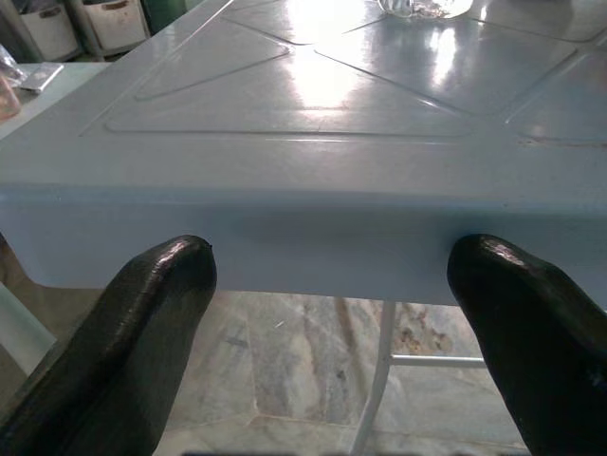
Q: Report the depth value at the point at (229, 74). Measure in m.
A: roughly 0.172 m
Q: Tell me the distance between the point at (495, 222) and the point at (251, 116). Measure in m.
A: roughly 0.087 m
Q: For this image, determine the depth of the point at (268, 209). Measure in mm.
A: roughly 101 mm
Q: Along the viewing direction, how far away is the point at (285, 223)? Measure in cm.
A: roughly 10.3 cm
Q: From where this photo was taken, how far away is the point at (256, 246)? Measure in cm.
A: roughly 10.9 cm
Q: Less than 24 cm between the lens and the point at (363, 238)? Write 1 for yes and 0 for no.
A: 1
